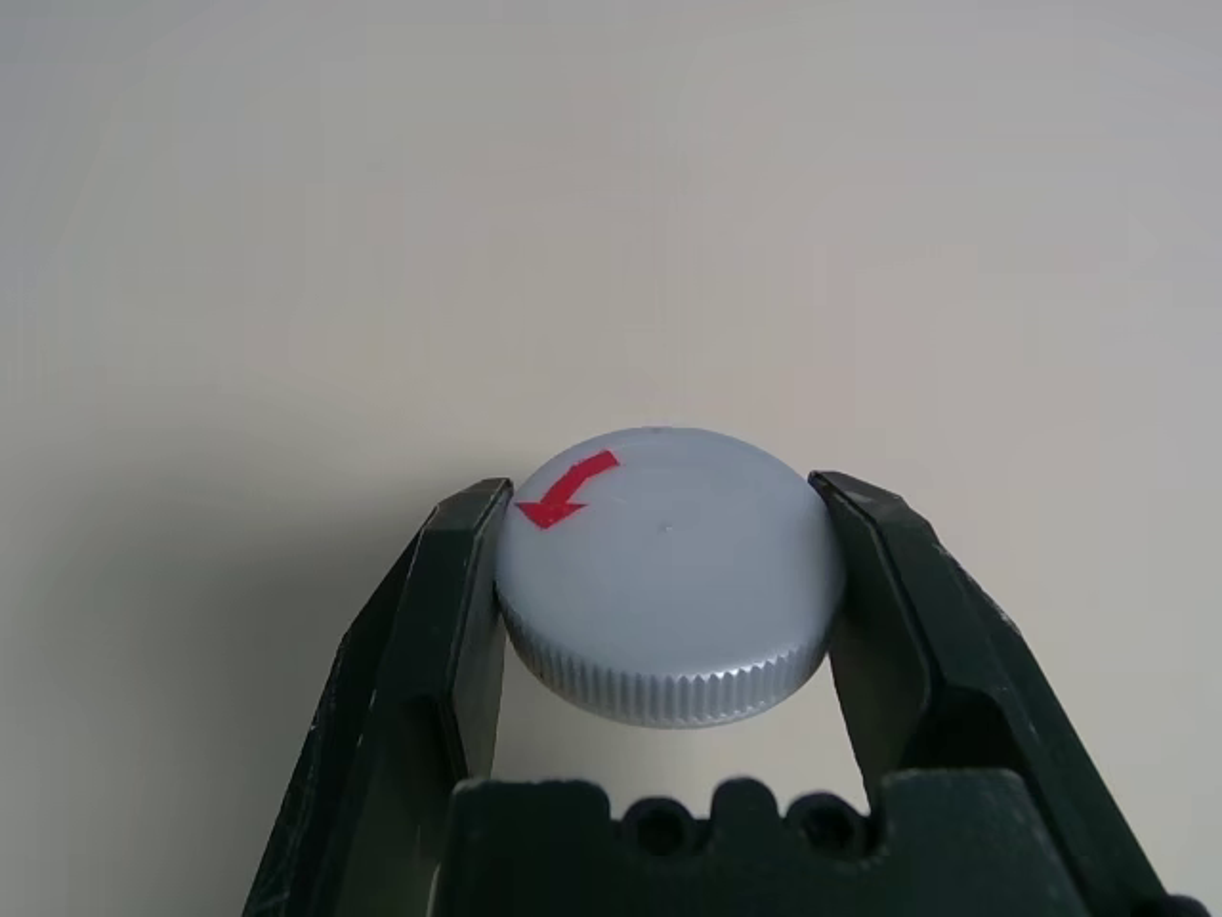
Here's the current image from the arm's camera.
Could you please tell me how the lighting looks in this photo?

Soft and somewhat dim

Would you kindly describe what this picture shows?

A dark gripper holds a round, pale grey cap with ridged sides and a red curved arrow on top, against a plain light surface.

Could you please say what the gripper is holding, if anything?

A round, pale grey ridged cap

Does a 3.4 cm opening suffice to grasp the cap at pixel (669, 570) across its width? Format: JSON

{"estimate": false}

